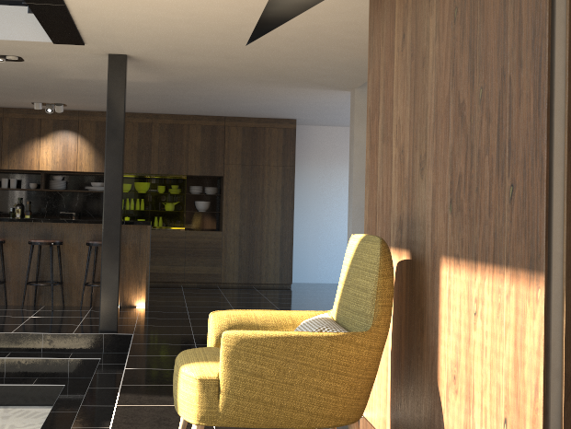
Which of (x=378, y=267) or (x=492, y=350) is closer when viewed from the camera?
(x=492, y=350)

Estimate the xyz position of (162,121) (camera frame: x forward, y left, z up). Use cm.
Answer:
(1275, 194, 147)

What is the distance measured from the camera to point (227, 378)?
140 inches

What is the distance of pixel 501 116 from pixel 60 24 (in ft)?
15.0

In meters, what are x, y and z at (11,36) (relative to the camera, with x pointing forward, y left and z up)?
(7.29, 2.50, 1.62)

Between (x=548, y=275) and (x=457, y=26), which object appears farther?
(x=457, y=26)

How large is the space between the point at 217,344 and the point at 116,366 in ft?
10.3

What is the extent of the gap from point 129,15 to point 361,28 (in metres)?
1.86

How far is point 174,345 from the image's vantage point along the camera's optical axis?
718cm

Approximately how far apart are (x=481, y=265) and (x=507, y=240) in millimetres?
255

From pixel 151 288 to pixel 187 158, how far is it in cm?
213

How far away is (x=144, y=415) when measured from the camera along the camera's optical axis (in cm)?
474

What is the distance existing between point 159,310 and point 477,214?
686 centimetres

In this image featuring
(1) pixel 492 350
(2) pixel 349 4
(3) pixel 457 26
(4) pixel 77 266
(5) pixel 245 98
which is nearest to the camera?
(1) pixel 492 350

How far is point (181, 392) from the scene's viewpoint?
369 cm

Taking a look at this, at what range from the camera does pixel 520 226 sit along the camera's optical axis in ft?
9.27

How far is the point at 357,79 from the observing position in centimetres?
908

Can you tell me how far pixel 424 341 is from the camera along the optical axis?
382 cm

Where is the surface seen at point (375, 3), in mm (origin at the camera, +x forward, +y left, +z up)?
(4833, -536, 1257)

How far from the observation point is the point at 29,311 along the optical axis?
9.14 m

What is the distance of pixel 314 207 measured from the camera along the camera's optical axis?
14.0 meters

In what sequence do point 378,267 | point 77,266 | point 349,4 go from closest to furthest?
point 378,267
point 349,4
point 77,266

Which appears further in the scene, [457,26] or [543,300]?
[457,26]
